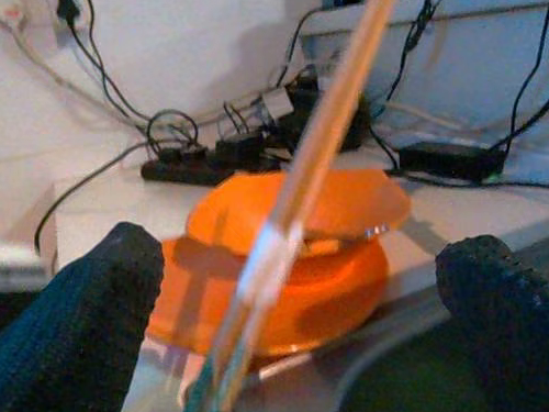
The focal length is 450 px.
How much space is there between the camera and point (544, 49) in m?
0.473

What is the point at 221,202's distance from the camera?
0.451m

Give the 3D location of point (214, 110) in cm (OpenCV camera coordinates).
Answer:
(-11.7, -19.0, 87.7)

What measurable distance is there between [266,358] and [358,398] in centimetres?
6.6

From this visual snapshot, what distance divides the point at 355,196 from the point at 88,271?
0.376 meters

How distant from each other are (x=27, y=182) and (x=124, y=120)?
7.89 inches

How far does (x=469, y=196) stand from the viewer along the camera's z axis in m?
0.529

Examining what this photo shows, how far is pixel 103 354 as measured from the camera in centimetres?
7.1

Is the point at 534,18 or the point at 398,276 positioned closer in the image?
the point at 398,276

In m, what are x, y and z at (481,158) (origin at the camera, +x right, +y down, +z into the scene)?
(0.264, -0.060, 0.556)

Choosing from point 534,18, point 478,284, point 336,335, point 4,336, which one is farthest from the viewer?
point 534,18

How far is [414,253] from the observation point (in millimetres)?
418

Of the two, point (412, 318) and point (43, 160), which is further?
point (43, 160)

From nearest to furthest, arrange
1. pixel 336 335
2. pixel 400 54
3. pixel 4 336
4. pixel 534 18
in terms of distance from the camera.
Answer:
pixel 4 336 → pixel 336 335 → pixel 534 18 → pixel 400 54

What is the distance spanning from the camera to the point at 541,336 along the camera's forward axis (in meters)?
0.067

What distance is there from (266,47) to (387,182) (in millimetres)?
564

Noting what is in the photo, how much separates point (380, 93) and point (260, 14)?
11.52 inches

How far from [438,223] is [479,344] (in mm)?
410

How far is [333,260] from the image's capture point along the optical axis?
0.355 m

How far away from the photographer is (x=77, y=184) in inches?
30.20

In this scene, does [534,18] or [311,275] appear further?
[534,18]

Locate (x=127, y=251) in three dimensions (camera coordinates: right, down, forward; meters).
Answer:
(-0.029, 0.009, 0.088)

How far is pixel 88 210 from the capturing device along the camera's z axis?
0.651 meters
